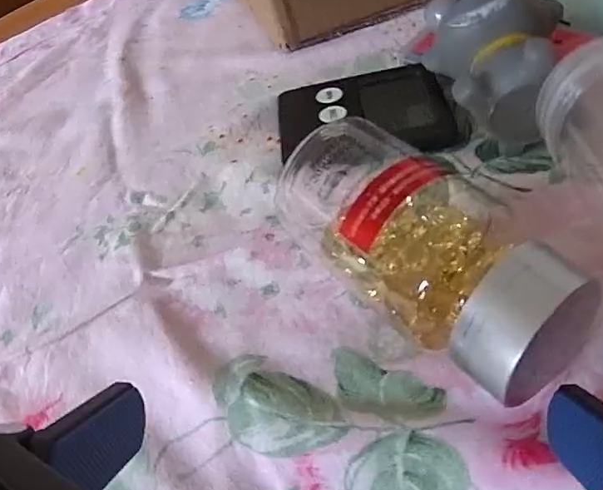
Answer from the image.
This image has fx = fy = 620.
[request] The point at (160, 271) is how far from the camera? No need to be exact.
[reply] 22cm
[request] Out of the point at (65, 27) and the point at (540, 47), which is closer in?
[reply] the point at (540, 47)
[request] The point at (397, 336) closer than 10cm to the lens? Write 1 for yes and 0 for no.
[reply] 0
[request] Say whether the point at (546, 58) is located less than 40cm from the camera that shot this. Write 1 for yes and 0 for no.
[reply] 1
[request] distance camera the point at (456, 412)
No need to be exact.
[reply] 16cm
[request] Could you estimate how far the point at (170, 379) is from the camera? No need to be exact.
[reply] 19cm
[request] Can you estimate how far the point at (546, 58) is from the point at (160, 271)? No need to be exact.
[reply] 15cm
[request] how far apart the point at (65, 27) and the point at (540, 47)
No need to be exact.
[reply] 34cm
